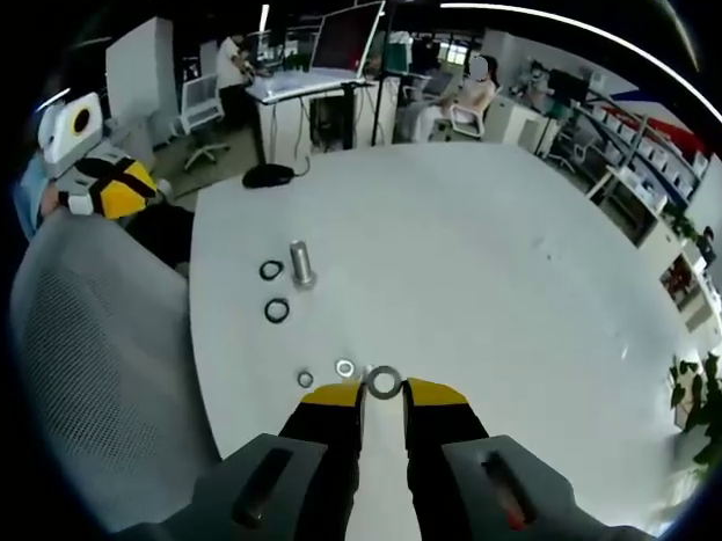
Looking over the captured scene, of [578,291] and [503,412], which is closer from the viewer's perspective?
[503,412]

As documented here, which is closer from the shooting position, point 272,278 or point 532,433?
point 532,433

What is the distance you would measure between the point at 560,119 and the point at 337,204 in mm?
4015

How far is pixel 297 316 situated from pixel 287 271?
0.234 ft

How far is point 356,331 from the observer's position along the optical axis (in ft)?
0.900

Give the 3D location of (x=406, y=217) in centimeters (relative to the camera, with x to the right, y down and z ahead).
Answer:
(7.7, -9.2, 41.0)

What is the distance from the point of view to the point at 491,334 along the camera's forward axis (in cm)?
27.5

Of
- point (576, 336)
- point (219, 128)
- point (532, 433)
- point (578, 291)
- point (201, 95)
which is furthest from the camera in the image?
point (219, 128)

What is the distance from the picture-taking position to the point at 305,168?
0.509 meters

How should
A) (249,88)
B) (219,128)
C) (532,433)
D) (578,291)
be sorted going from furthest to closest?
(219,128) → (249,88) → (578,291) → (532,433)

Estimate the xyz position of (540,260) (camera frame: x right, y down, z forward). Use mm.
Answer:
(332, -20, 369)

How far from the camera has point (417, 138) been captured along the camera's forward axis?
194.7 centimetres

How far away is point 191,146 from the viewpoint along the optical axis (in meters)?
2.532

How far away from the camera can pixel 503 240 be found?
15.46 inches

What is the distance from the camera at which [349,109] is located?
2.362 ft

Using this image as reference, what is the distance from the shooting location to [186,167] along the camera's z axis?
2.188 metres

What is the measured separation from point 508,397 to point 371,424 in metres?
0.161

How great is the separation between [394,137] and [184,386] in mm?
2523

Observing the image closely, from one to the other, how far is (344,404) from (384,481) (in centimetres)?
17.7

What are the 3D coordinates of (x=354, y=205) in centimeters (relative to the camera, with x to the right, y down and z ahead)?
(-1.3, -11.4, 42.2)

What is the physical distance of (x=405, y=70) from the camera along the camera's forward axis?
1.364 metres

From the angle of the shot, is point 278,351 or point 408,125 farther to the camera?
point 408,125

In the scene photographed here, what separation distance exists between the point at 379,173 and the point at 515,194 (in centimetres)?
35.1
